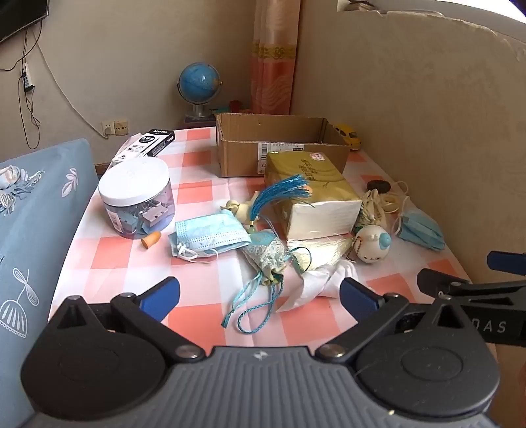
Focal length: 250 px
After img = np.fliplr(img), which side of the face mask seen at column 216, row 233 is the white tissue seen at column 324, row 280 on, right or left?
a: right
b: left
b
Listing the face mask and the white tissue by position from left to right, someone accidentally reversed the order. Which ended up first, the face mask or the white tissue?
a: the white tissue
b: the face mask
a
